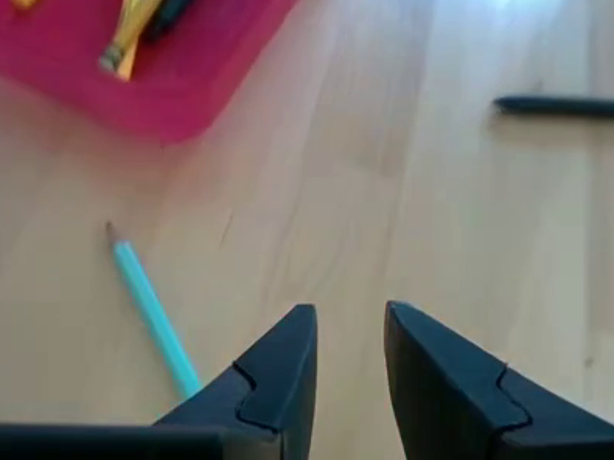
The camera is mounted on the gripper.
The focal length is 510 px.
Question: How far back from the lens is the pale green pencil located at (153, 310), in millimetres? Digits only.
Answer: 178

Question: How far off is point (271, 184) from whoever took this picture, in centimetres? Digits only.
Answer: 21.2

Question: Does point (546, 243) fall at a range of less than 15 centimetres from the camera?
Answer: No.

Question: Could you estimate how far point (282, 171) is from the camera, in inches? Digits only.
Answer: 8.5

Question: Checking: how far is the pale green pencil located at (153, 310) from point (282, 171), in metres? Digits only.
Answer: 0.079

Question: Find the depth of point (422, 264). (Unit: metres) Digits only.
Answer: 0.213

